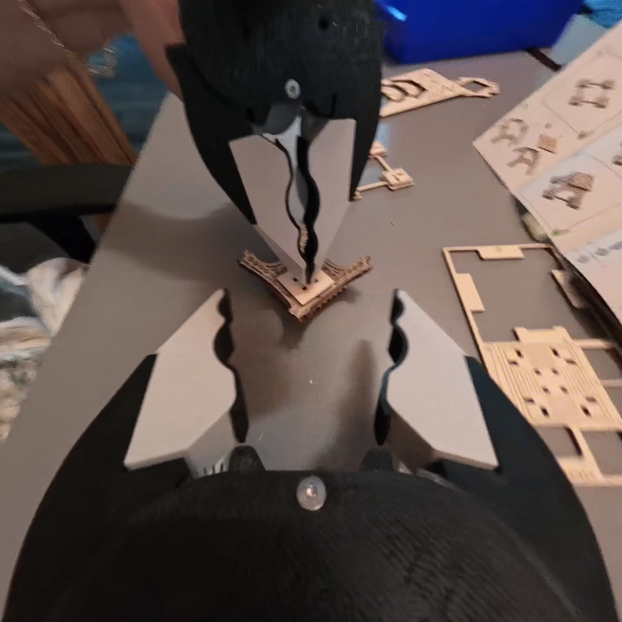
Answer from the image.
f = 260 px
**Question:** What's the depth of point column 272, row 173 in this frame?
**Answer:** 131 mm.

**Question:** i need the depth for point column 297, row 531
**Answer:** 45 mm.

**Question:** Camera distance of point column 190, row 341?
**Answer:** 92 mm.

